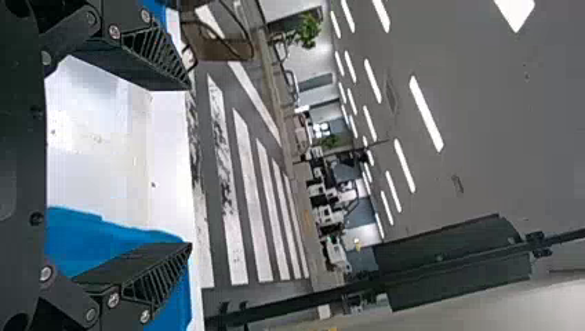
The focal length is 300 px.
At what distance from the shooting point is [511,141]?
2.828 m

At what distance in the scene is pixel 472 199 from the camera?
3.942m

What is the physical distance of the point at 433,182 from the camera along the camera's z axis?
17.355 ft

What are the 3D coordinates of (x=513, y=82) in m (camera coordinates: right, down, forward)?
(1.888, -0.716, 2.586)

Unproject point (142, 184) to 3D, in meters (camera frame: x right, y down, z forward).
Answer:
(-0.268, 0.035, 0.517)

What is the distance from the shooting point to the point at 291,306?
5.101 feet

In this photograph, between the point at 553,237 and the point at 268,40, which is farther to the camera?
the point at 268,40

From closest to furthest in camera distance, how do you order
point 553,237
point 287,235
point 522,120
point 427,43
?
point 553,237 → point 522,120 → point 427,43 → point 287,235

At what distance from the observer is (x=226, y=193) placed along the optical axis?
3018mm

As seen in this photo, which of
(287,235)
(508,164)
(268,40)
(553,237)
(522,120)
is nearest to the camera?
(553,237)

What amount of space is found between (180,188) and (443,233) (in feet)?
4.783

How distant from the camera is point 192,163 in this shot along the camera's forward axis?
2434mm

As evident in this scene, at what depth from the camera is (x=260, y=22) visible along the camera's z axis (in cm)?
769.5

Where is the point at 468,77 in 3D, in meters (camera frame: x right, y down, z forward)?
(1.887, -0.952, 3.278)

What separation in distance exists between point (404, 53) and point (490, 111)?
7.758ft

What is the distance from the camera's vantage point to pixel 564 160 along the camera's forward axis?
88.15 inches

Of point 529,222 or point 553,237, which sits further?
point 529,222

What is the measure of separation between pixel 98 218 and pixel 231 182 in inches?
114.95

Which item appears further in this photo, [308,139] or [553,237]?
[308,139]

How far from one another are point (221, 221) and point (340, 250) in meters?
7.230

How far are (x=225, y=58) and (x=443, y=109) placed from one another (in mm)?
3229

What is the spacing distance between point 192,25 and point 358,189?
8172mm

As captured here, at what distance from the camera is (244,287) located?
110.55 inches
